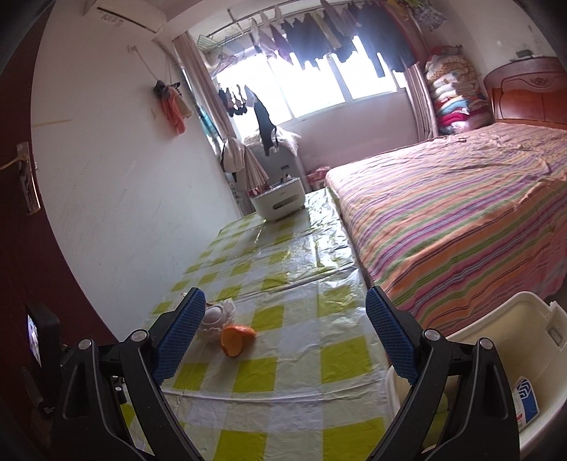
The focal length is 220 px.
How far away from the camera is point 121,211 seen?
692mm

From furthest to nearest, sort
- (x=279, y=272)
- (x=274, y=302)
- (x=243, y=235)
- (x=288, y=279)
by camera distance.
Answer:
(x=243, y=235)
(x=279, y=272)
(x=288, y=279)
(x=274, y=302)

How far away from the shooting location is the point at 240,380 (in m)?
0.23

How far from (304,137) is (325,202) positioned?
2030 millimetres

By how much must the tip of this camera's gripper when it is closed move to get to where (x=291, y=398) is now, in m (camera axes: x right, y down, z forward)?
(0.006, 0.139, 0.052)

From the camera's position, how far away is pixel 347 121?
2.41 metres

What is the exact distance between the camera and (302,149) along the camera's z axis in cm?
258.7

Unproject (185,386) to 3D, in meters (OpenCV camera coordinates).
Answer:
(-0.141, 0.221, 0.231)

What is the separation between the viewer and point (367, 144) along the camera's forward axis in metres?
2.47

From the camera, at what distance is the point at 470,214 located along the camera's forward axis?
1.032ft

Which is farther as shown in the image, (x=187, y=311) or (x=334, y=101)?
(x=334, y=101)

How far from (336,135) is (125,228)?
2.49 metres

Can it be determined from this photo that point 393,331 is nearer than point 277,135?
Yes

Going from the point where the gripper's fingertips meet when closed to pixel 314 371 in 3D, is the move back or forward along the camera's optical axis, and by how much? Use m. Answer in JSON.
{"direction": "forward", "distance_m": 0.079}

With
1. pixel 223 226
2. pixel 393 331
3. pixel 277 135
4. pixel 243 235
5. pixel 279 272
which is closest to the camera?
pixel 393 331

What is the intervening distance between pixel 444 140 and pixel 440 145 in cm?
16.7

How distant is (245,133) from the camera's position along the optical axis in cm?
215.2

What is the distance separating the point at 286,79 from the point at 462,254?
2828 mm

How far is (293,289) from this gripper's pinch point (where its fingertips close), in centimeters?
26.3

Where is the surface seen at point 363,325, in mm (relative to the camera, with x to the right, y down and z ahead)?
(98, 116, 242)

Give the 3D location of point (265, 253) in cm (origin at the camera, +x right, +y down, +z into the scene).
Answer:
(-5.0, 5.8, 58.7)

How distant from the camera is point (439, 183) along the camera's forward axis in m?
0.50

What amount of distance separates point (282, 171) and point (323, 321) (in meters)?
2.03

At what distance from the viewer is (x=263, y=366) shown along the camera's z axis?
0.24 meters

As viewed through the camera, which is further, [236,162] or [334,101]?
[334,101]

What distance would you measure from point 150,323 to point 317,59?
2730 millimetres

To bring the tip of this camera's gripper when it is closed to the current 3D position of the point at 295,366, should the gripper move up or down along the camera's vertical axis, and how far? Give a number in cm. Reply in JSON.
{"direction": "down", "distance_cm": 12.2}
